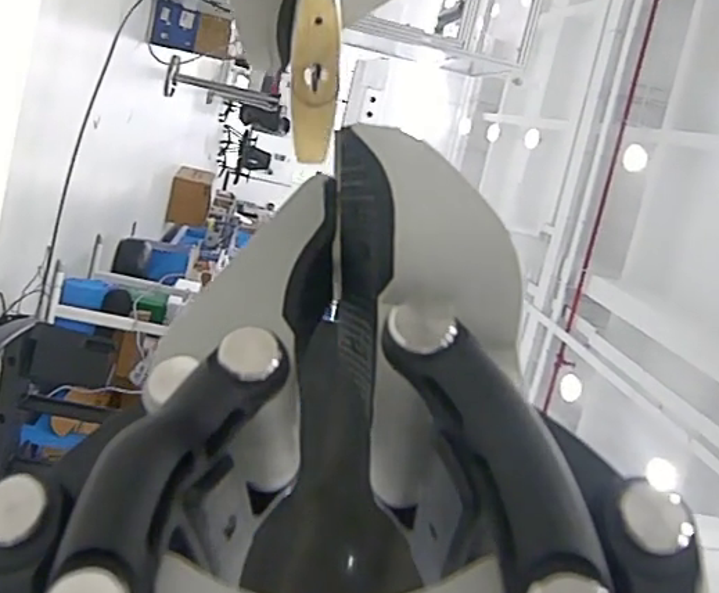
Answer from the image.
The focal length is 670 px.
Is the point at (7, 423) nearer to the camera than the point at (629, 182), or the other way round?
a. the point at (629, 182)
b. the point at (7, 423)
b
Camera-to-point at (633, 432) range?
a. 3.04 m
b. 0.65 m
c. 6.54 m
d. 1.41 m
c
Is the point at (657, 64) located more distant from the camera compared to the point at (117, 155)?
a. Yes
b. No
a
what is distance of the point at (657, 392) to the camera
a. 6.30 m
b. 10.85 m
a
